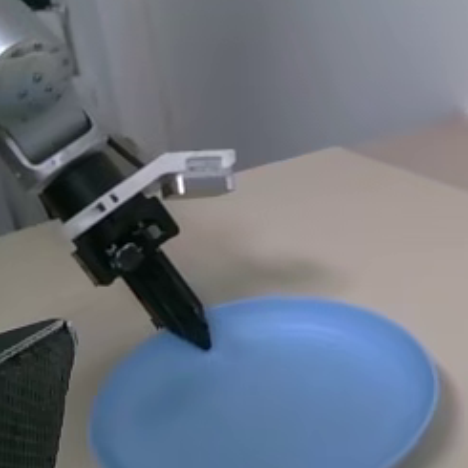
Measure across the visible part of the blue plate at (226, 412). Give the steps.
Actual size ≈ 18.8 cm
Edges: (92, 412), (432, 412)
Size in pixels = 432 - 92 = 340 px
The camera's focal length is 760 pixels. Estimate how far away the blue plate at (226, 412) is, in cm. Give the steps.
Distance = focal length · actual size / size in pixels = 760 · 18.8 / 340 = 42.0 cm
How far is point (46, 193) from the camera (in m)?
0.477
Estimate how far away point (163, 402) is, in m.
0.452
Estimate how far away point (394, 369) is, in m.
0.447
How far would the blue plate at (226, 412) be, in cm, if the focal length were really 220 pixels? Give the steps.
Distance = focal length · actual size / size in pixels = 220 · 18.8 / 340 = 12.2 cm
